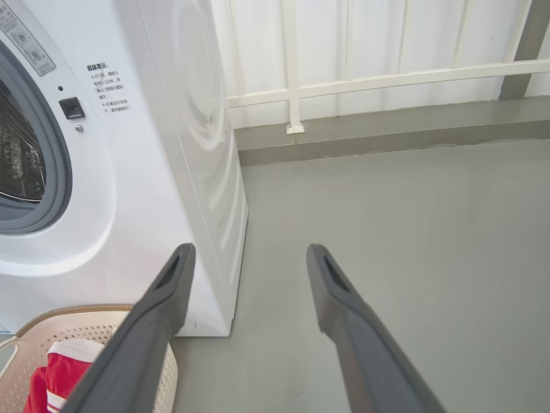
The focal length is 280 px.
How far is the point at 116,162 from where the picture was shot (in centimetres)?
31.2

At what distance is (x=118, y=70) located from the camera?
0.837 feet

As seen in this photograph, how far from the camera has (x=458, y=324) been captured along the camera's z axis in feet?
1.739

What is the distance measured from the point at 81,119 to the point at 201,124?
180 millimetres

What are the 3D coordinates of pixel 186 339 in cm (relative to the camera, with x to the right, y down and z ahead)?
(-18.0, 27.0, 55.1)

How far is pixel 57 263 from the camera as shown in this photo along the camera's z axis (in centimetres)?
43.4

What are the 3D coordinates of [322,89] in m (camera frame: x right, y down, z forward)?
(0.179, -0.448, 1.104)

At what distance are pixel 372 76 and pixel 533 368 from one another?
1.008 m

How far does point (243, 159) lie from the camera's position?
1.119 m

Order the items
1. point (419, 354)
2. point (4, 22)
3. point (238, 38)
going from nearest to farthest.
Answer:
point (4, 22), point (419, 354), point (238, 38)

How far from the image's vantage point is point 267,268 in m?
0.682

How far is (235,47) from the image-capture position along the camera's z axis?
40.42 inches

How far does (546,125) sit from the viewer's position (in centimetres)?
101.8

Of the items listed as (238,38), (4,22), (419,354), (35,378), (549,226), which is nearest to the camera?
(4,22)

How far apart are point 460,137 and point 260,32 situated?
804mm

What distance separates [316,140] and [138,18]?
0.882 metres

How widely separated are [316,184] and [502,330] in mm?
580

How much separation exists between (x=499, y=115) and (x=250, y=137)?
916 mm

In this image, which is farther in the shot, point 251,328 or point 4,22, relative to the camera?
point 251,328

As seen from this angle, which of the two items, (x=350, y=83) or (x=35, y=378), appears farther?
(x=350, y=83)

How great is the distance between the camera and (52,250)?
0.422 m

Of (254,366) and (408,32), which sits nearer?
(254,366)

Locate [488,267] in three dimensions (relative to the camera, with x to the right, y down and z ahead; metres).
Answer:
(0.438, 0.126, 0.623)
